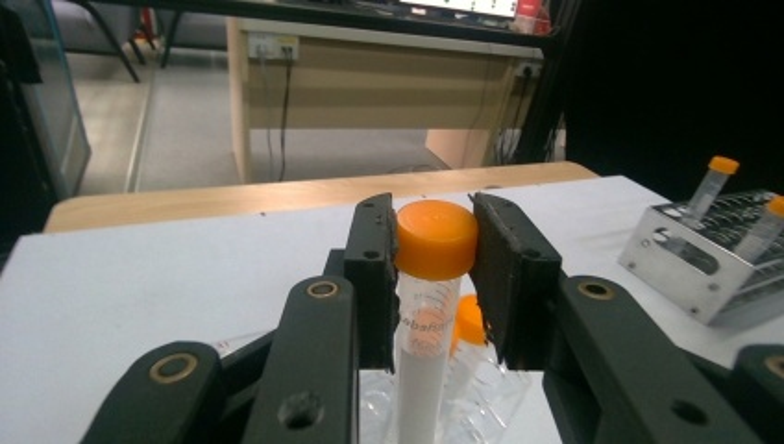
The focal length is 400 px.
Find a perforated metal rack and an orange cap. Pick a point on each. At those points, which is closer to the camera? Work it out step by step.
Perforated metal rack: at (679, 256), depth ≈ 39.1 cm
Orange cap: at (437, 224), depth ≈ 10.0 cm
Depths: 10.0 < 39.1
Closer to the camera: orange cap
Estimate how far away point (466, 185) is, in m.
0.602
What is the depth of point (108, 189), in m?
1.636
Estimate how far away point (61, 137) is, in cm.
134.5
